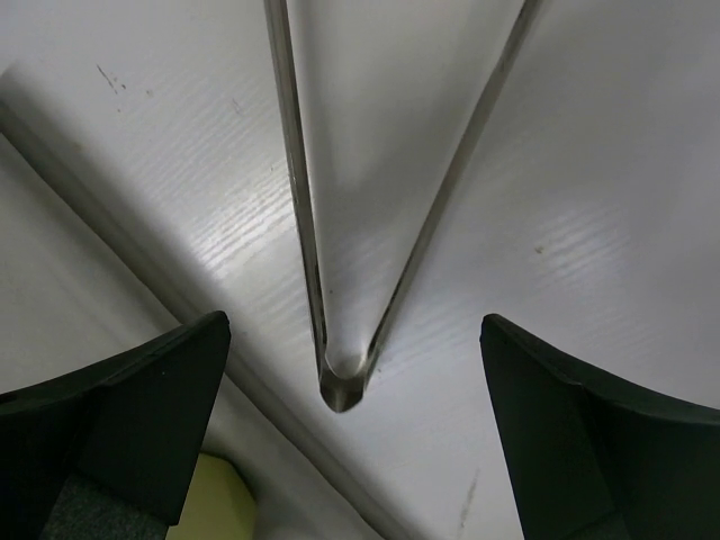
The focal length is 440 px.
The surface at <677, 80> nearer to the lens than the surface at <428, 363>? (Y/N)
Y
Judging from the image, how far is the surface at <662, 351> from the surface at <111, 180>? (Unit: centimeters)
around 25.5 cm
How much distance separates the camera from the surface at <217, 504>? (Unit: centimeters)
around 20.6 cm
